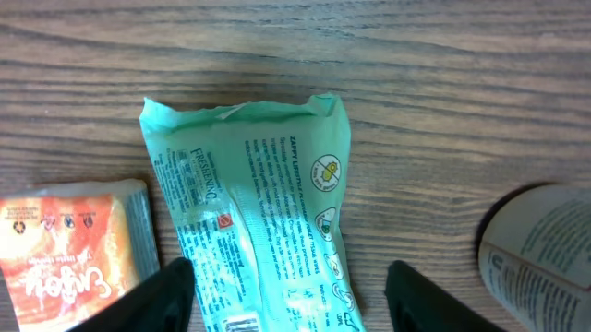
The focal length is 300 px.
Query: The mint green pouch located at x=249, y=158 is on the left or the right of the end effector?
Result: left
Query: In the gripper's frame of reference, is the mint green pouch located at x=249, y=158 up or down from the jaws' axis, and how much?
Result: 0.030 m up
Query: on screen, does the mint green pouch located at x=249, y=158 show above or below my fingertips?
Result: above
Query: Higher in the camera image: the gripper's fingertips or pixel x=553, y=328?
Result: the gripper's fingertips
